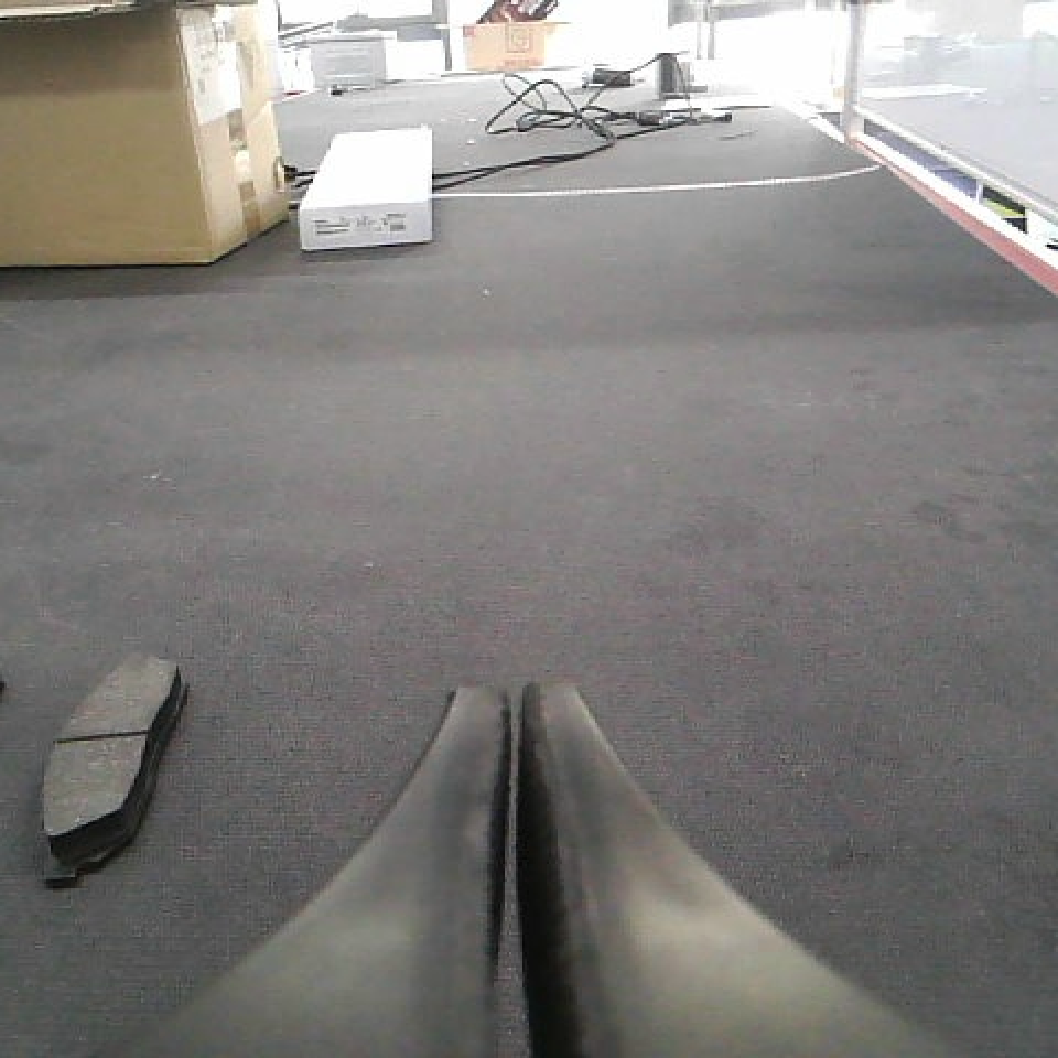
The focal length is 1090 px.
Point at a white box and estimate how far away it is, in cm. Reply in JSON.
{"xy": [371, 188], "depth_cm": 123.9}
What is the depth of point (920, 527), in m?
0.533
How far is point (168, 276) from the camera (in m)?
1.105
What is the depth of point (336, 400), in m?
0.747
